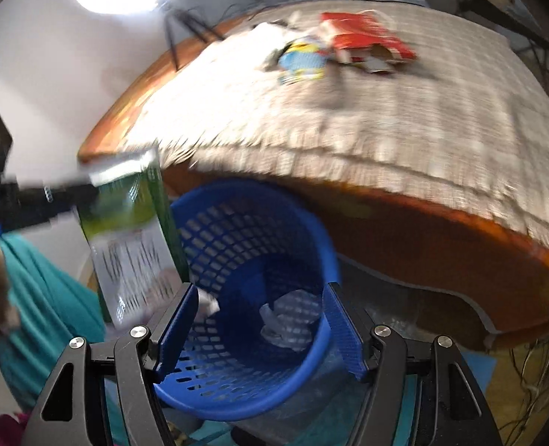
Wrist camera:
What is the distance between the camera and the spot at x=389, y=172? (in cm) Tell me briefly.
Relative to the camera, the spot at x=389, y=172 sits at a depth of 13.3 cm.
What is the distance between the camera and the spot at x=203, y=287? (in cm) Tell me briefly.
Relative to the camera, the spot at x=203, y=287 sits at a depth of 36.0 cm.
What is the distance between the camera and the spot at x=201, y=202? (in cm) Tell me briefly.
Relative to the camera, the spot at x=201, y=202 sits at a depth of 26.8 cm.
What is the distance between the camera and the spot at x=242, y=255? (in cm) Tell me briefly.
Relative to the camera, the spot at x=242, y=255 sits at a depth of 39.1 cm.
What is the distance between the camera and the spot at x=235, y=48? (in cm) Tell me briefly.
Relative to the camera, the spot at x=235, y=48 sits at a depth of 31.4 cm.
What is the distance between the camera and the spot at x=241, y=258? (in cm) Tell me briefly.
Relative to the camera, the spot at x=241, y=258 sits at a depth of 39.5 cm.
